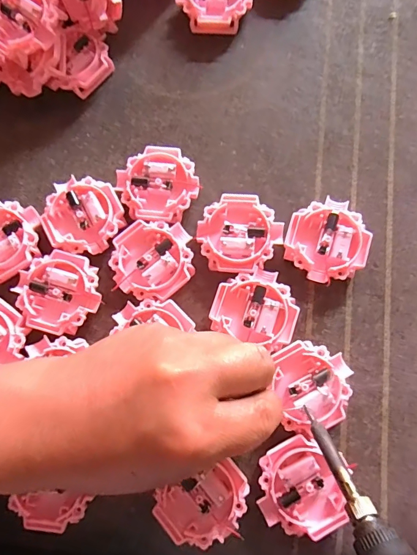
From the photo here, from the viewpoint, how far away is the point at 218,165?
0.288 m

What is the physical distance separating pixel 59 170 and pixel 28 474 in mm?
205

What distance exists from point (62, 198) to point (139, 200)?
2.04 inches

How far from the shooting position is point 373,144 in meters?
0.286

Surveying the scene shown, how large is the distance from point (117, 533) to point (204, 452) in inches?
5.10

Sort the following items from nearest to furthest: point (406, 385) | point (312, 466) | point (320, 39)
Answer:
point (312, 466) < point (406, 385) < point (320, 39)

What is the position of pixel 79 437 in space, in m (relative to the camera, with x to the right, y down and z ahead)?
(-0.055, 0.069, 0.168)

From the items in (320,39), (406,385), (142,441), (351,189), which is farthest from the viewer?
(320,39)

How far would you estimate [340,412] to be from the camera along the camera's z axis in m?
0.232

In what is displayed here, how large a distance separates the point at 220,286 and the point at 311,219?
0.075 m

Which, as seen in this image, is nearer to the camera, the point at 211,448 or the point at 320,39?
the point at 211,448

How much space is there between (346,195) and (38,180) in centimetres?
22.0

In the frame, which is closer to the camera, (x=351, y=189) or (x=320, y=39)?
(x=351, y=189)

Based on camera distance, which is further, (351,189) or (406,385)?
(351,189)

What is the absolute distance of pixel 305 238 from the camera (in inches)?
10.24

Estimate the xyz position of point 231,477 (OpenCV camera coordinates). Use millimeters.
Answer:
(13, 116, 224)

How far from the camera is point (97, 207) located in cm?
26.7

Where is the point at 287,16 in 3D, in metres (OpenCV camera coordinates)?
(0.061, -0.202, 0.316)

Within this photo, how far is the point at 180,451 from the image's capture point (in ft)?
0.505

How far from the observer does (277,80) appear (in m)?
0.303

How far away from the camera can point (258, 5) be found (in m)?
0.318

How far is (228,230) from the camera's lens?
0.859 ft

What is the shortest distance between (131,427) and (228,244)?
135mm
